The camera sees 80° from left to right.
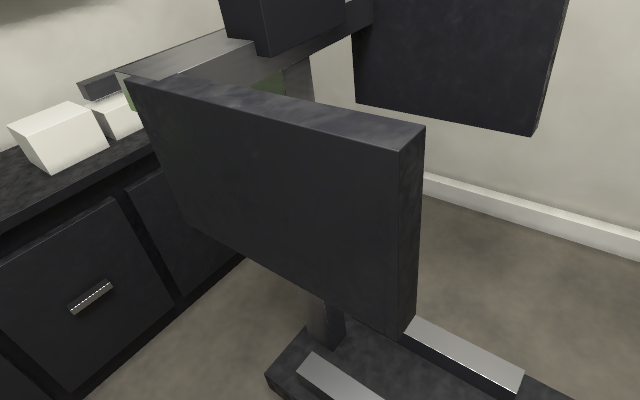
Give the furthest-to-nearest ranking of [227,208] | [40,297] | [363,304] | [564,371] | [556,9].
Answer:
[564,371], [40,297], [556,9], [227,208], [363,304]

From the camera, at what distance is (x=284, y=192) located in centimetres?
53.5

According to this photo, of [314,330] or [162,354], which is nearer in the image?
[314,330]

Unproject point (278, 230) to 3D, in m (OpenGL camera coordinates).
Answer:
(-0.066, -0.048, -0.607)

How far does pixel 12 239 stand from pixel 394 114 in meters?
1.974

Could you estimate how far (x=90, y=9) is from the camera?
172.4 cm

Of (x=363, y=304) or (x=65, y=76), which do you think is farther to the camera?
(x=65, y=76)

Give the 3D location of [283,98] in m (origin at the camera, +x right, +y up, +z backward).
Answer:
(-0.048, 0.134, -0.506)

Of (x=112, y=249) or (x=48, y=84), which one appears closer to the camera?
(x=112, y=249)

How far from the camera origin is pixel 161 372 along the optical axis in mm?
1729

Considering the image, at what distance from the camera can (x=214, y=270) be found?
6.598ft

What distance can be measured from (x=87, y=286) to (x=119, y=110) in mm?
700

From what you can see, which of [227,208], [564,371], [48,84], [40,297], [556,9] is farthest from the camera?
[48,84]

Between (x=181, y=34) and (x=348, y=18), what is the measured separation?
1473 mm

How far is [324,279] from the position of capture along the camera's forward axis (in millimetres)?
602

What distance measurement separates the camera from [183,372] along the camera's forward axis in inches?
67.56

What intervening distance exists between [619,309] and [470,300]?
0.625 metres

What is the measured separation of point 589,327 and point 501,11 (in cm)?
147.0

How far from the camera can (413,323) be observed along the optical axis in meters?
1.524

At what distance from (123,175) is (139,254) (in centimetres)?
34.9

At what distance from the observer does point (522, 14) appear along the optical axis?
83.0 centimetres

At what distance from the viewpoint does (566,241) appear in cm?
204.8

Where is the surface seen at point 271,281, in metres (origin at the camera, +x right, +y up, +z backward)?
(-0.263, -0.441, -2.075)
